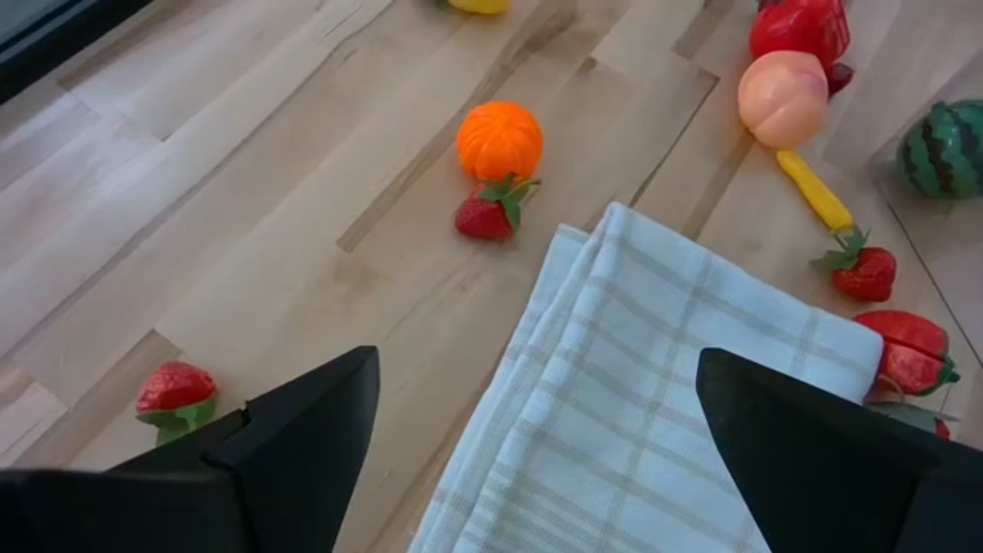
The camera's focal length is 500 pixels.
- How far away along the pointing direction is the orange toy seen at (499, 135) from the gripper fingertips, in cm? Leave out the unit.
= 20.3
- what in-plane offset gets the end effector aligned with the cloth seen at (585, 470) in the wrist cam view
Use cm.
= right 3.2; down 10.9
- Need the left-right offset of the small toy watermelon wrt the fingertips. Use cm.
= right 26.6
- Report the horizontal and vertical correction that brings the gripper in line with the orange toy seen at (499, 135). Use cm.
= left 0.8; up 3.6
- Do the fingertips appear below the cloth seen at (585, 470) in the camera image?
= no
